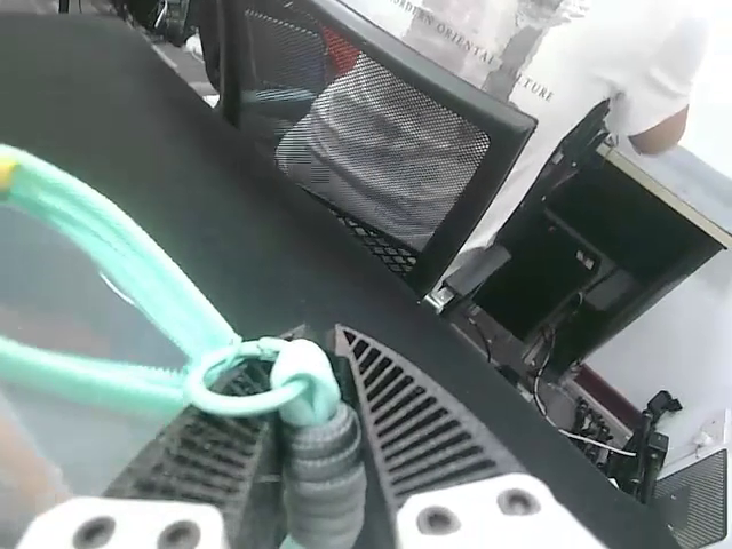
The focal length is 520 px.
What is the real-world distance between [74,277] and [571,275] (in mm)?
1329

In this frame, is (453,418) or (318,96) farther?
(318,96)

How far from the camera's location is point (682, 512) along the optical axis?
1.03m

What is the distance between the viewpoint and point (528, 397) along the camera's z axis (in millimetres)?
1420

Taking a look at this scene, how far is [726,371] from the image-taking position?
1.28 m

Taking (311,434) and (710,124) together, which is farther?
(710,124)

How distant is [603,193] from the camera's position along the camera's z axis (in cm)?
130.4

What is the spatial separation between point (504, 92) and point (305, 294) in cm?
46.7

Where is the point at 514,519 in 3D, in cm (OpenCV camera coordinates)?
(2.2, 3.6, 7.4)

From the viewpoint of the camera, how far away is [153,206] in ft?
1.43

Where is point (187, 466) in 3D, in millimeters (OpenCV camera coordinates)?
(-29, 33, 87)

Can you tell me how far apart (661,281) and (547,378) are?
15.75 inches

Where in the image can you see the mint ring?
[241,383]

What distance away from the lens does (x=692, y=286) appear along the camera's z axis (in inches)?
52.05

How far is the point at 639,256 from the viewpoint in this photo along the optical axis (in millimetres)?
1349

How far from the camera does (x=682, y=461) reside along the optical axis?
3.865 ft

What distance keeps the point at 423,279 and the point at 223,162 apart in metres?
0.31
